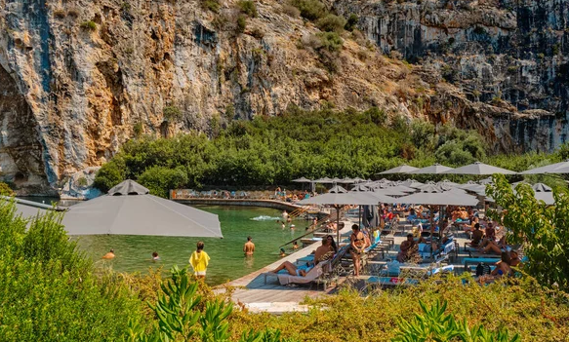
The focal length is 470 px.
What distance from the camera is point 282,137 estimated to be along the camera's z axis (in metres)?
45.2

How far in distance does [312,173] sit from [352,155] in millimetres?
5282

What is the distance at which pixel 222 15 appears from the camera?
169 ft

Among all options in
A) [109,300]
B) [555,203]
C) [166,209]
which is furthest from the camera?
[166,209]

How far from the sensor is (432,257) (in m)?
11.4

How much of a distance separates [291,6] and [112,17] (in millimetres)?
24420

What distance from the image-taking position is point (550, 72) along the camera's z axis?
52438mm

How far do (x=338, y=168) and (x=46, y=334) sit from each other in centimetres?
3553

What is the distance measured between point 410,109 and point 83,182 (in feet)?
116

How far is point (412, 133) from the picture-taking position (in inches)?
1931

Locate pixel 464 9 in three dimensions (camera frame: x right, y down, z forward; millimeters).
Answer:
(22024, -19868, 57712)

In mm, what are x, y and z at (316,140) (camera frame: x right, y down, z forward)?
(3106, -2916, 45397)

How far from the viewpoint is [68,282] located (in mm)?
4057

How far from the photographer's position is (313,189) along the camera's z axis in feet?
117

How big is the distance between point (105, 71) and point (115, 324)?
45227 mm

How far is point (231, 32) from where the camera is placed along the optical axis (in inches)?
2009

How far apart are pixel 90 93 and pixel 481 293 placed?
43.7 meters

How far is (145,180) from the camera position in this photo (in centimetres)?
3932

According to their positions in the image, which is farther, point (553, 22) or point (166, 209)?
point (553, 22)

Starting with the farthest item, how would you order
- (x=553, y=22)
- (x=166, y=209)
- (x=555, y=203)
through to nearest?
(x=553, y=22), (x=166, y=209), (x=555, y=203)

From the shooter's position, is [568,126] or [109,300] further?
[568,126]

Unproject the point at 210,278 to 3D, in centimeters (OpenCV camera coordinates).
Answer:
(-200, 290, 1272)

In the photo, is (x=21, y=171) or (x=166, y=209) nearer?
(x=166, y=209)
